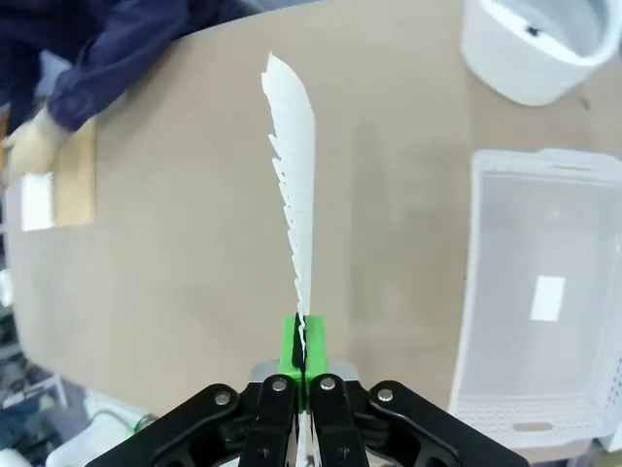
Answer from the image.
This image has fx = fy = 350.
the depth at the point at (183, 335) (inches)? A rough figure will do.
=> Around 19 inches.
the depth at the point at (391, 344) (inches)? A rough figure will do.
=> Around 15 inches.
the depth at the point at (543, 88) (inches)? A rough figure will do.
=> Around 10 inches.
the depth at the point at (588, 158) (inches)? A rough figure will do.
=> Around 9 inches.
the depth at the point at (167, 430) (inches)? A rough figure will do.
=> Around 3 inches.
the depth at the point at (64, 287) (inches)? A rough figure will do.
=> Around 22 inches.
